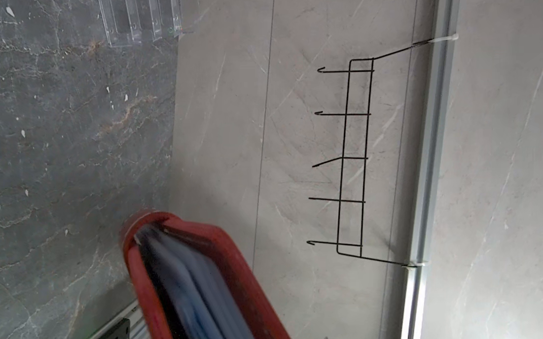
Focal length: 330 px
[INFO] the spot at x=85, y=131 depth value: 38 cm
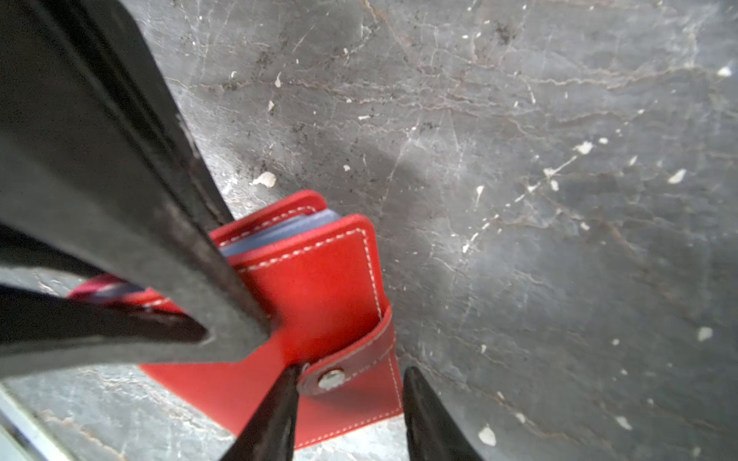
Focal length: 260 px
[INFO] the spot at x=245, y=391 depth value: 9 cm
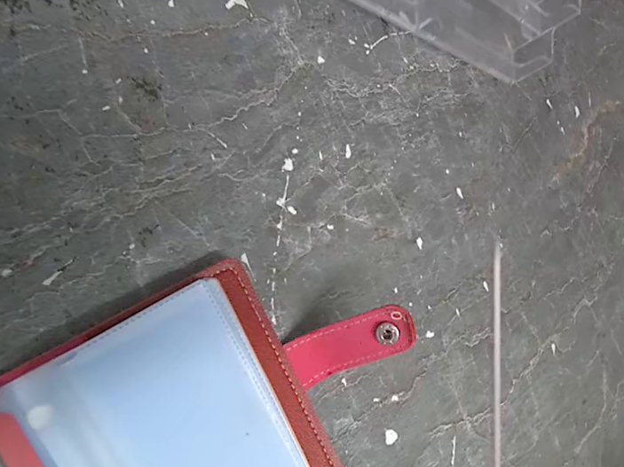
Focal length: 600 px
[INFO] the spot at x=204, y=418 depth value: 24 cm
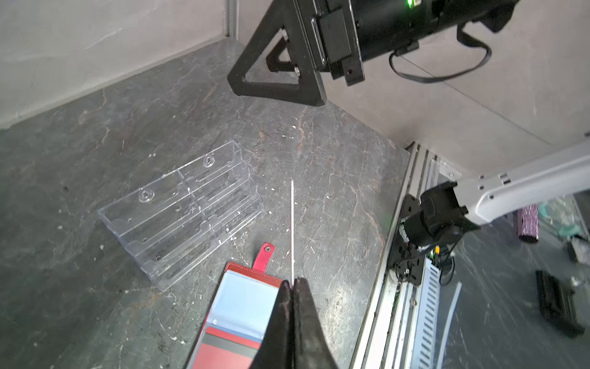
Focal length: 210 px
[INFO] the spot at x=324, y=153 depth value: 54 cm
